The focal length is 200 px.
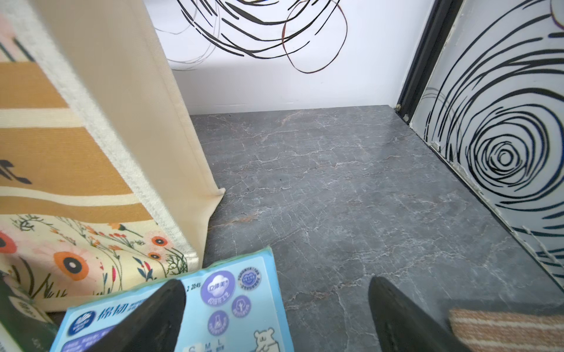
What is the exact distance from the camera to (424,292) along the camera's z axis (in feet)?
0.580

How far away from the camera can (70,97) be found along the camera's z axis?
3.57 inches

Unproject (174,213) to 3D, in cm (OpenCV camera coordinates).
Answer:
(-8.0, 2.8, 15.5)

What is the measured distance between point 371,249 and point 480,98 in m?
0.289

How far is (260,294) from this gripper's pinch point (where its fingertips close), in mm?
36

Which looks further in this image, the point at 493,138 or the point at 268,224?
the point at 493,138

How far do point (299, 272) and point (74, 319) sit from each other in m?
0.164

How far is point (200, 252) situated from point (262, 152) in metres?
0.186

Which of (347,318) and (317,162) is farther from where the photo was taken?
(317,162)

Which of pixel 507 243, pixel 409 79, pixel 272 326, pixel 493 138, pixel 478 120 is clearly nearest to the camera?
pixel 272 326

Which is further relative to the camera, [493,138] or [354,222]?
[493,138]

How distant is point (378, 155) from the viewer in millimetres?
317

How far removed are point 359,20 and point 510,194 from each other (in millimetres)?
344

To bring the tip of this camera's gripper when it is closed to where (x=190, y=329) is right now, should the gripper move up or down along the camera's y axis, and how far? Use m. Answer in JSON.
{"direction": "down", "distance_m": 0.030}

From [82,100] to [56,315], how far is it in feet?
0.665

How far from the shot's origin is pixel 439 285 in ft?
0.590

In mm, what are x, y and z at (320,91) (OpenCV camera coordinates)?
(98, -173, 438)

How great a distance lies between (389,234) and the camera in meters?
0.219

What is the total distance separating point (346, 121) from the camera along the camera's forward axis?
1.293 feet

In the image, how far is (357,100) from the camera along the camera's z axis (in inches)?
17.60

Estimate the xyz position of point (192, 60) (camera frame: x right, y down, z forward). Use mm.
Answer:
(-173, -221, 407)

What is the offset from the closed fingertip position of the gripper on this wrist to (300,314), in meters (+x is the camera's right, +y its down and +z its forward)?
(0.020, 0.061, 0.074)

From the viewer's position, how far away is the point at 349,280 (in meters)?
0.186

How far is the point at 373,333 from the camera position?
158 millimetres

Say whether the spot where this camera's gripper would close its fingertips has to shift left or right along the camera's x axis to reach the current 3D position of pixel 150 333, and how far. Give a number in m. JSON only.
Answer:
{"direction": "left", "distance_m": 0.046}

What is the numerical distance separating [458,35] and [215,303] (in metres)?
0.489

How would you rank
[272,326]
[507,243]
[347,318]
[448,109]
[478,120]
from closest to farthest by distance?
[272,326], [347,318], [507,243], [478,120], [448,109]
